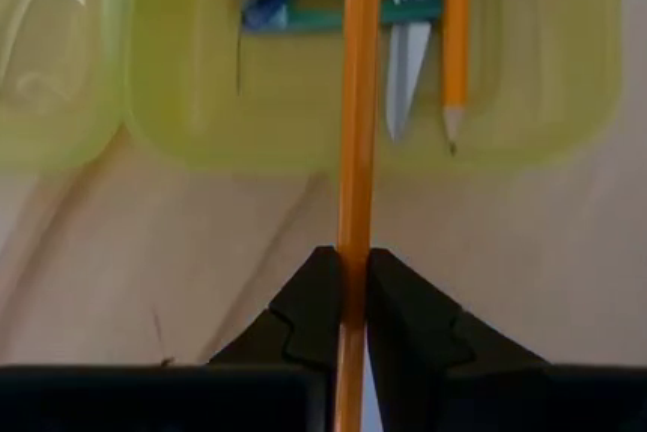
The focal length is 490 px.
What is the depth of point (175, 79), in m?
0.177
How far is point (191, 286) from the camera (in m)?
0.175
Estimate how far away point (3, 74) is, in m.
0.194
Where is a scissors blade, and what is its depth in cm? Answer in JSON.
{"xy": [405, 83], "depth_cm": 16.3}
